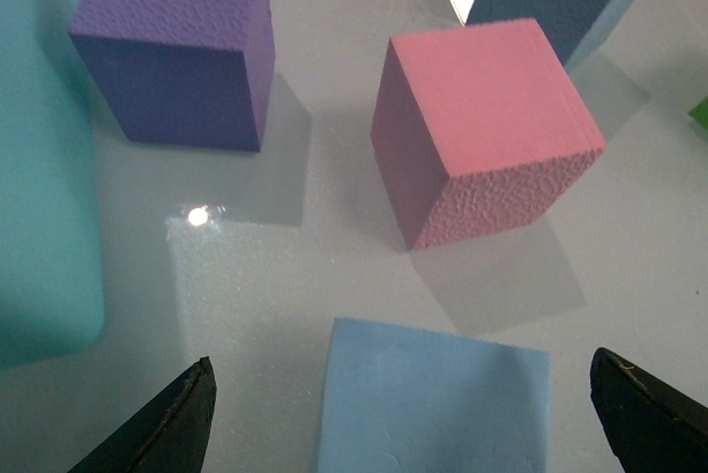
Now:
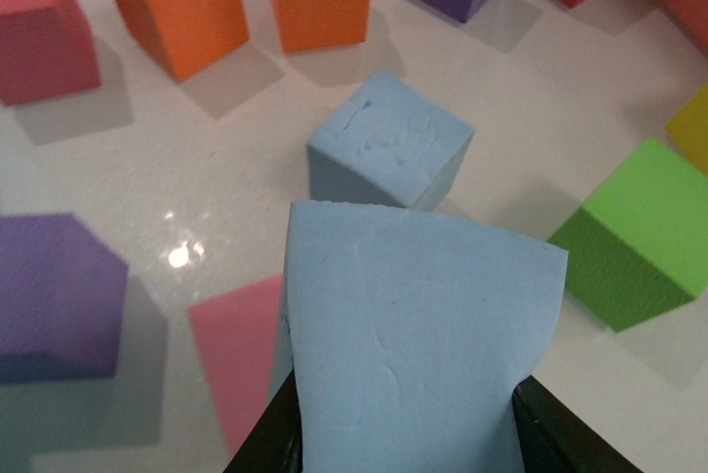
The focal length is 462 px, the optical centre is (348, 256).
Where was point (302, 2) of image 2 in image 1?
out of view
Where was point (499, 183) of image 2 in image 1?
[651, 46]
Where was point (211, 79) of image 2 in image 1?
out of view
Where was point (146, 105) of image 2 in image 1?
out of view
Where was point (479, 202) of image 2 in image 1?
[631, 60]
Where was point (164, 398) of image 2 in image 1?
[309, 183]
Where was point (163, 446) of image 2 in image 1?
[307, 227]
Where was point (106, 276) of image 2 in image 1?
[268, 43]
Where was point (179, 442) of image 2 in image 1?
[324, 225]
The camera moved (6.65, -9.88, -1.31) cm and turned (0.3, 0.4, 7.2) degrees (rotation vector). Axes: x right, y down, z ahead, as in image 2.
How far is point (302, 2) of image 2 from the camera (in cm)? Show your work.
In image 1: out of view, so can't triangulate
Depth ≈ 28.3 cm
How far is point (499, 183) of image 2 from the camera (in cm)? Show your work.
In image 1: (651, 46)
Lens distortion: small
With the camera's turn undone = (651, 46) rotated by (-0.3, -0.4, -7.2) degrees = (617, 14)
Parallax in y = 14 − 183 = -169 px
Pixels from centre = 14 − 256 = -242 px
Depth = (focal length × move down − pixels from centre × move ahead) ÷ parallax = (462 × (-9.88) − (-242) × (-1.31)) ÷ (-169) = (-4564.56 − 317.02) ÷ (-169) = -4881.58 ÷ (-169) = 28.9 cm
